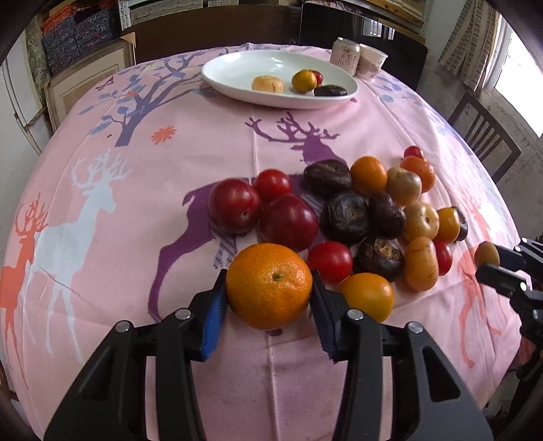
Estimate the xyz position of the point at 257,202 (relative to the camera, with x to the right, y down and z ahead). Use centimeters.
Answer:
(-0.7, -1.4, 14.1)

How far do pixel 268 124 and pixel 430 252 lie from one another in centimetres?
21.2

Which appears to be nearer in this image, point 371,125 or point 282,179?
point 282,179

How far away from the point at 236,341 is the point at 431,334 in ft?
0.533

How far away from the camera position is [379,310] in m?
0.107

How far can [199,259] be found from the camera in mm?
145

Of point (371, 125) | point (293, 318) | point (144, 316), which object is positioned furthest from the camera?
point (371, 125)

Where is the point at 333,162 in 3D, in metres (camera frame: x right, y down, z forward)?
(0.059, -0.056, 0.178)

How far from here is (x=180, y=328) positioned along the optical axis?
0.068 metres

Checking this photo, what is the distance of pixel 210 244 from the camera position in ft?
0.500

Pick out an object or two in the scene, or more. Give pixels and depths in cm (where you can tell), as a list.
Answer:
- large orange (269, 286): 9.2 cm
- wooden chair (482, 139)
- white oval plate (238, 73): 29.9 cm

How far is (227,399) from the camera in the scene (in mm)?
97

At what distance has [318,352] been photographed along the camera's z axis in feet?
0.382

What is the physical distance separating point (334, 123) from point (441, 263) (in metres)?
0.211

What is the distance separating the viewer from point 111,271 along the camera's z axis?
130 millimetres

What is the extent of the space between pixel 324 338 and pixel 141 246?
0.146 meters

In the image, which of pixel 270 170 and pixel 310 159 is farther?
pixel 310 159

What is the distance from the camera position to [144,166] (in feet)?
0.603
